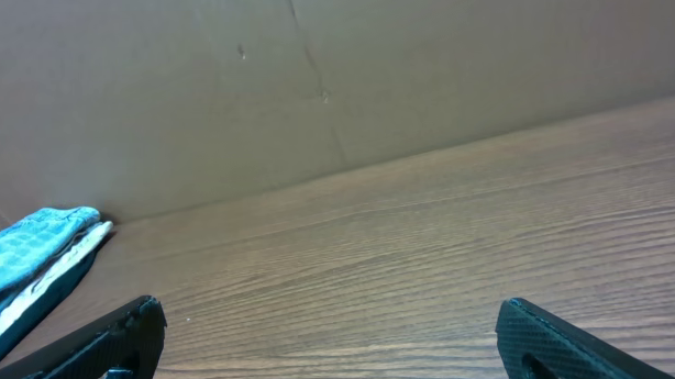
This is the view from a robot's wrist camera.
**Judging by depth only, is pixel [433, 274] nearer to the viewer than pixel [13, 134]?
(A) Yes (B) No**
A

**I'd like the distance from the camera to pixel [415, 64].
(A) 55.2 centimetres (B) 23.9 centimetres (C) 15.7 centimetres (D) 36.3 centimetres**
A

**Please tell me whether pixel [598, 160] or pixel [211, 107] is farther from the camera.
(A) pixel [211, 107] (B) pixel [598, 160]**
A

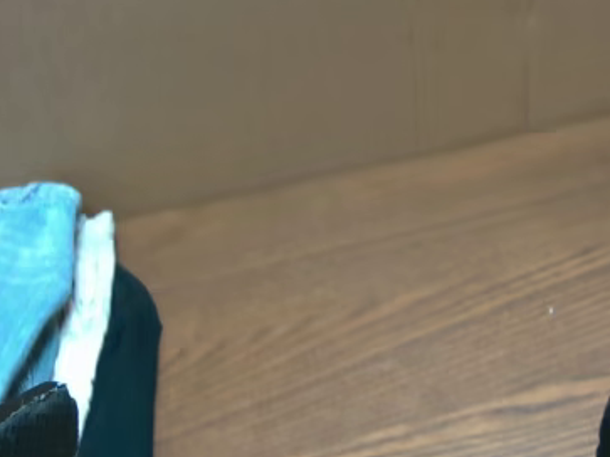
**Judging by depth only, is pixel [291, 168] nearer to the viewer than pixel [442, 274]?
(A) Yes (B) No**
B

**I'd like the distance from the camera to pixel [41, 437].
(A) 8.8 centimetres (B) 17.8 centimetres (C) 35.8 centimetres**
A

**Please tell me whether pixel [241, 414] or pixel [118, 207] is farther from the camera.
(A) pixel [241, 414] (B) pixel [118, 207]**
B

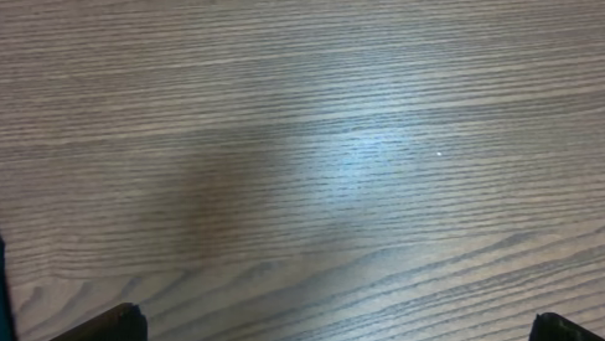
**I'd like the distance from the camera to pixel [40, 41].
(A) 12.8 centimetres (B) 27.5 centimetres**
B

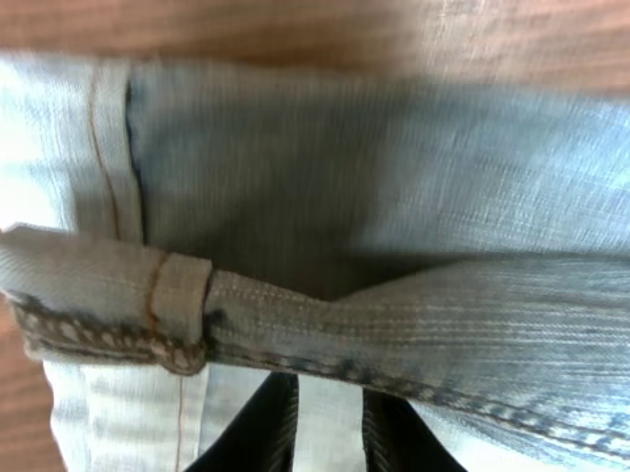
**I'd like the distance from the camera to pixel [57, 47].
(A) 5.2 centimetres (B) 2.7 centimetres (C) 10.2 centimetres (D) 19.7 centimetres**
C

